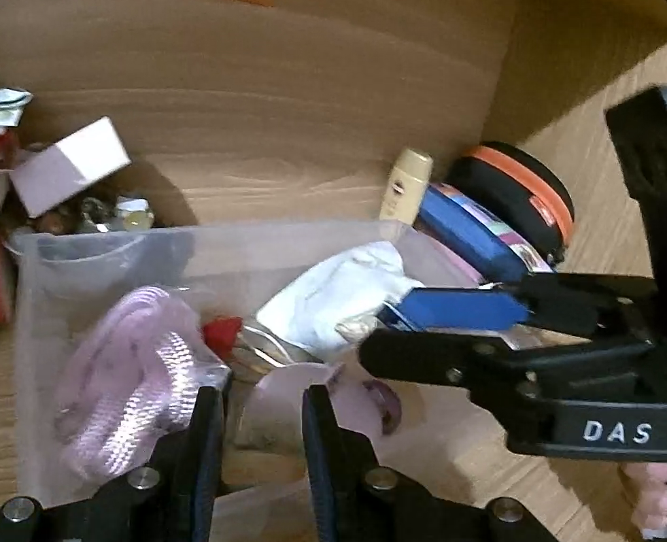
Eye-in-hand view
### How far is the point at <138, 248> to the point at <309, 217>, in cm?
Straight line: 23.9 cm.

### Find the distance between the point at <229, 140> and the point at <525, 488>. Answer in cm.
My estimate is 34.5 cm.

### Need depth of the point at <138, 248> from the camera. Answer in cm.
Somewhere near 21.1 cm.

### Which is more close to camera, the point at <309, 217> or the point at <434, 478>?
the point at <434, 478>

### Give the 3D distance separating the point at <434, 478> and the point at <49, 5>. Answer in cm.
About 39.1 cm.

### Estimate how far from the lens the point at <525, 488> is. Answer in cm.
The camera is 22.0 cm from the point at <525, 488>.

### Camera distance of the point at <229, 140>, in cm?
The depth is 33.6 cm.

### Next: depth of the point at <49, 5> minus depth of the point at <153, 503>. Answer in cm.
Around 12.7 cm, I think.

